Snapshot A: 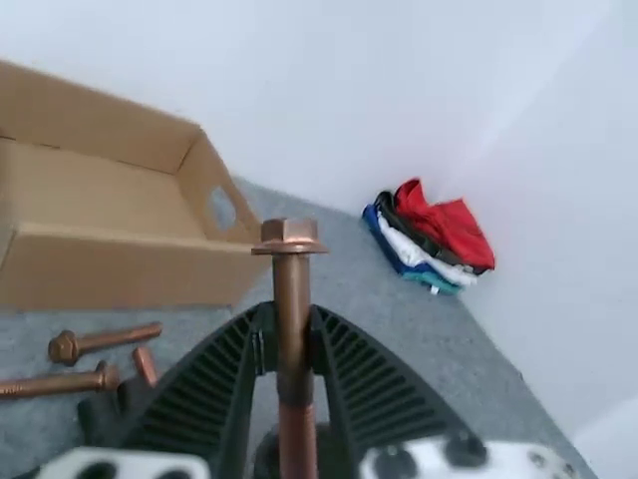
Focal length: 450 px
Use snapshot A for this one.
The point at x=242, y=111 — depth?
53cm.
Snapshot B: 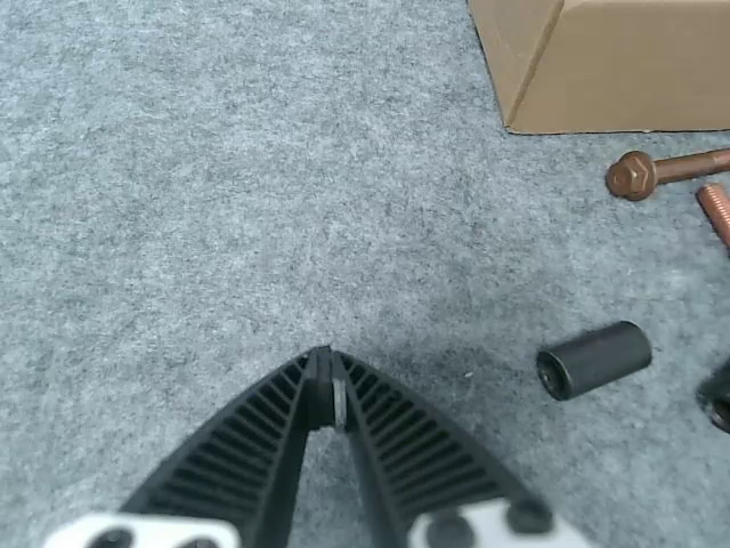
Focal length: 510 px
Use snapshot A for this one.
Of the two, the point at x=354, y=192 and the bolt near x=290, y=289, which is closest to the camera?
The bolt near x=290, y=289.
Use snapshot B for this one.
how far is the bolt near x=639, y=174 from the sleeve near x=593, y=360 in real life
9cm.
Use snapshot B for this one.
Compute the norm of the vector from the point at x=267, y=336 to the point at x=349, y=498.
6cm.
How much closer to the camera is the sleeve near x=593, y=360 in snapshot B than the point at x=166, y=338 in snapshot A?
16cm.
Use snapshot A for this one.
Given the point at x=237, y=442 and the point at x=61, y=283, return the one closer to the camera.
The point at x=237, y=442.
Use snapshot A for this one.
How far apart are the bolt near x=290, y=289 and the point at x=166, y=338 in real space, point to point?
24cm.
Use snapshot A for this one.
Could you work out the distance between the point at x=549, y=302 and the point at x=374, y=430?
67cm.
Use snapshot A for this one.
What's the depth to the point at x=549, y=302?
66cm.
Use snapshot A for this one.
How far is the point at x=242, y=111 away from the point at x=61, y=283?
32cm.
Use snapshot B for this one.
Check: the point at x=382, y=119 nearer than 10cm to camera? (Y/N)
N.
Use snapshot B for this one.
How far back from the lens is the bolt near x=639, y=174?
21cm.
